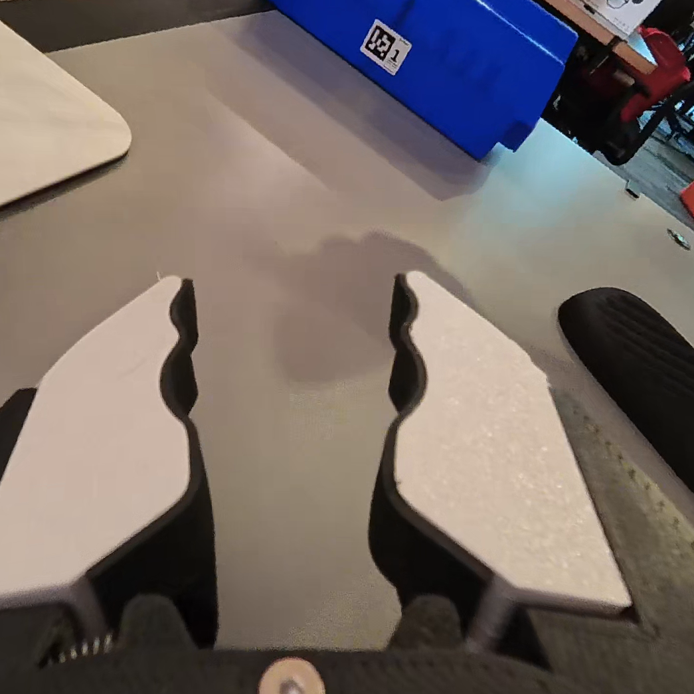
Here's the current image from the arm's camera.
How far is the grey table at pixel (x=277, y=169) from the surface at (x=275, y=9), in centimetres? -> Around 26.4 cm.
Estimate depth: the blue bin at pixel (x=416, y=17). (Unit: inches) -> Around 17.7 in.
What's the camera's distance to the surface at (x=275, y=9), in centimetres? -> Around 48.8 cm.
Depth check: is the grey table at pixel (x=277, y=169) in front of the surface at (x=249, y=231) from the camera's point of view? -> No.
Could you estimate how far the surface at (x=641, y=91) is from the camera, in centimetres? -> Around 213.1 cm.
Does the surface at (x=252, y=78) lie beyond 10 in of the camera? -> Yes.
